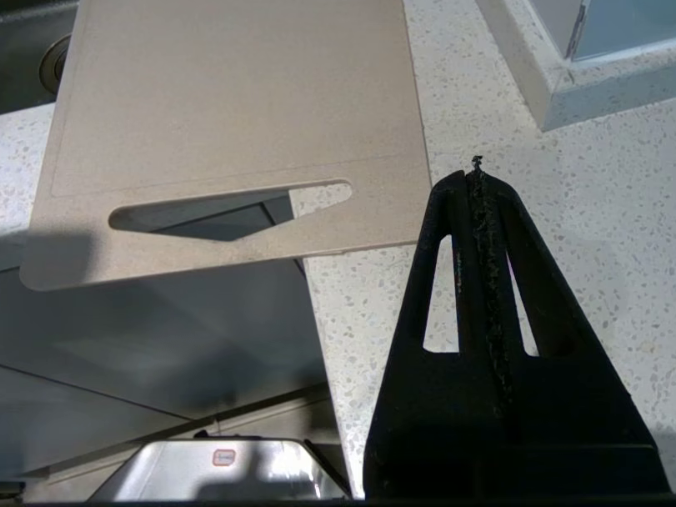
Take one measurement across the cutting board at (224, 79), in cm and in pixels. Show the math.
Physical span: about 25.5 cm
Opposite edges: (57, 101), (411, 56)
Span in the image = sqrt((411 - 57)^2 + (101 - 56)^2) = 357 px
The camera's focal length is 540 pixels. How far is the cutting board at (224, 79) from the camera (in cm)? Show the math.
Distance from the camera = focal length * physical span / span in the image = 540 * 25.5 / 357 = 38.6 cm
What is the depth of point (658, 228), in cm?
32.7
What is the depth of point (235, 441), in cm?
92.6
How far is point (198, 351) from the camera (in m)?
0.646
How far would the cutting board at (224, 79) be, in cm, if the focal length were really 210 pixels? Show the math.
Distance from the camera = focal length * physical span / span in the image = 210 * 25.5 / 357 = 15.0 cm
